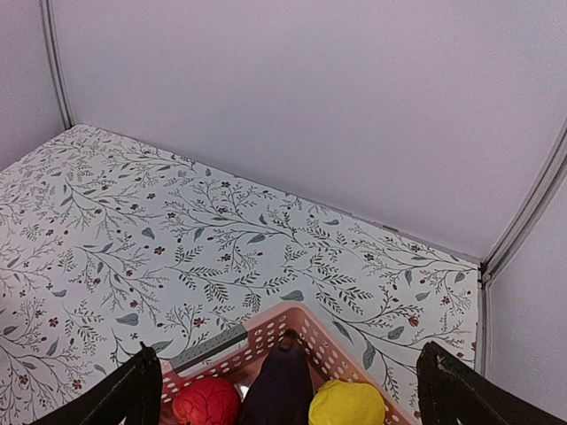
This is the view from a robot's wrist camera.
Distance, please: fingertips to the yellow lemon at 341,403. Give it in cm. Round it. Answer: The yellow lemon at 341,403 is 16 cm away.
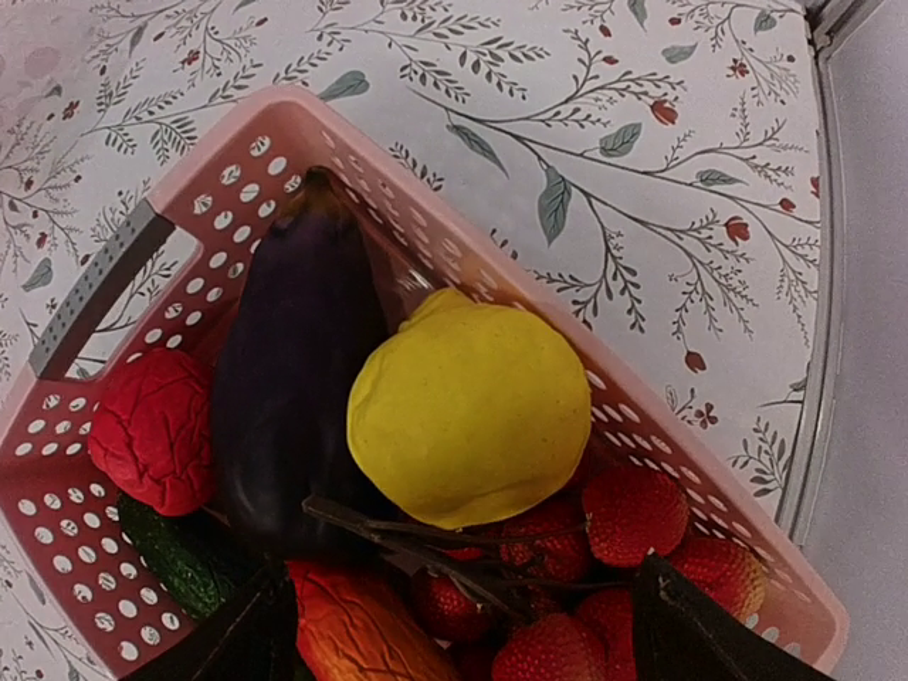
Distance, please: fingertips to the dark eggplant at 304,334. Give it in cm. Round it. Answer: The dark eggplant at 304,334 is 9 cm away.
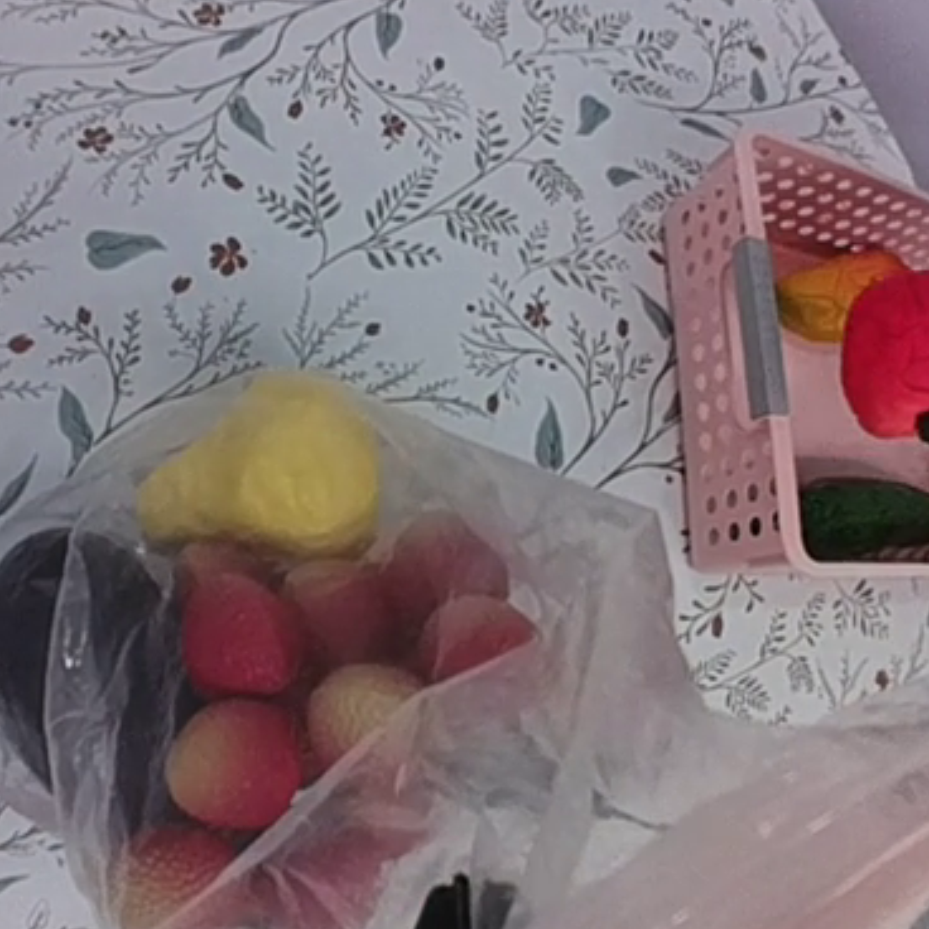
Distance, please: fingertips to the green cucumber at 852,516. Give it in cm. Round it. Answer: The green cucumber at 852,516 is 35 cm away.
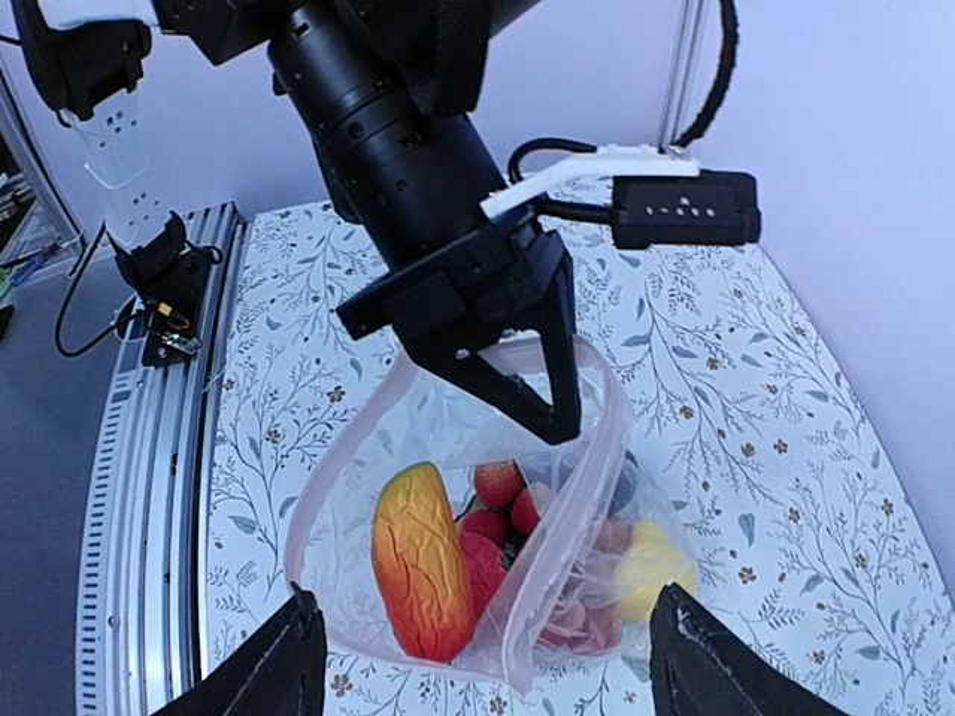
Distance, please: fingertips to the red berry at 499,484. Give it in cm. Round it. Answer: The red berry at 499,484 is 26 cm away.
